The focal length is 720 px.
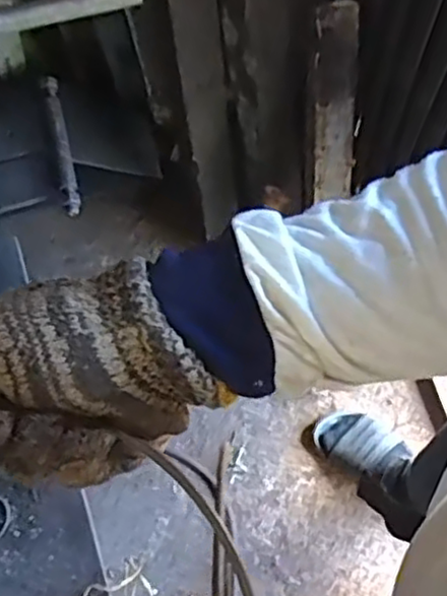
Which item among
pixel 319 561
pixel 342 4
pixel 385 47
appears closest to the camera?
pixel 342 4

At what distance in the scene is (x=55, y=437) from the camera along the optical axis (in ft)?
0.992

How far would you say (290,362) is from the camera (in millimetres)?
308

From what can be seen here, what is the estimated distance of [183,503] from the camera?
128.6cm

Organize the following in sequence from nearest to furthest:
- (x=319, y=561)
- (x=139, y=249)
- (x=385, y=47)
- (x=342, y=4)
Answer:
(x=342, y=4), (x=385, y=47), (x=319, y=561), (x=139, y=249)

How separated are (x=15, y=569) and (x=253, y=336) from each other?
27.32 inches

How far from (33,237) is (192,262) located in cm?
119.5

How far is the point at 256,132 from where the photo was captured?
1.119m

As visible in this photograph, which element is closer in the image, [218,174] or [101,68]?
[218,174]

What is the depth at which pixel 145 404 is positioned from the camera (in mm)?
311

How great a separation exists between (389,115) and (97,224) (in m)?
0.571

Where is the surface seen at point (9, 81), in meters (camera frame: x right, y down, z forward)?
(-0.362, -0.365, 1.243)

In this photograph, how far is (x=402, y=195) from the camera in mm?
311

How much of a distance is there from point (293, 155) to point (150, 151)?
39.2 cm

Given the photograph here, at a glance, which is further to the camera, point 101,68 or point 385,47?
point 101,68

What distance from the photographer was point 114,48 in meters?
1.225

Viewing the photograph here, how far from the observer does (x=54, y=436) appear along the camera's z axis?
302 millimetres

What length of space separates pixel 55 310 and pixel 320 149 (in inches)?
32.26

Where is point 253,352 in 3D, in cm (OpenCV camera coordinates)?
(1.3, 2.4, 30.8)

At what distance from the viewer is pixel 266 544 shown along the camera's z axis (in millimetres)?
1246

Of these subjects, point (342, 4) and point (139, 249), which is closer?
point (342, 4)

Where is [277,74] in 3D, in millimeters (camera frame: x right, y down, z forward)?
(77, -314, 1027)

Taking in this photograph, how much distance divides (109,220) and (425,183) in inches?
43.77
